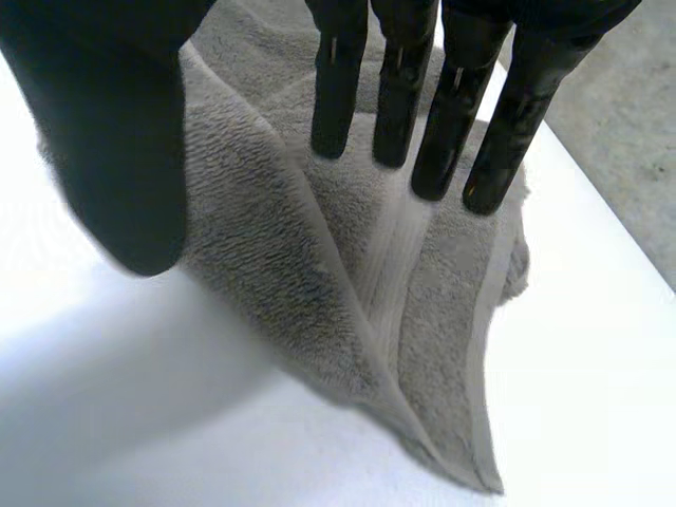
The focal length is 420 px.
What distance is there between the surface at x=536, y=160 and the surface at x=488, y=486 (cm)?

About 41.4 centimetres.

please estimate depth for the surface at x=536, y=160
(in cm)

Its depth is about 56.3 centimetres.

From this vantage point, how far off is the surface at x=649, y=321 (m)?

Depth: 0.508 metres.

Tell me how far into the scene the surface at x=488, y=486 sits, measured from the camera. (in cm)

Depth: 34.5 centimetres.

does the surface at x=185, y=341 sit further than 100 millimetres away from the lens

Yes.

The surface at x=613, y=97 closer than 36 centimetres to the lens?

No.

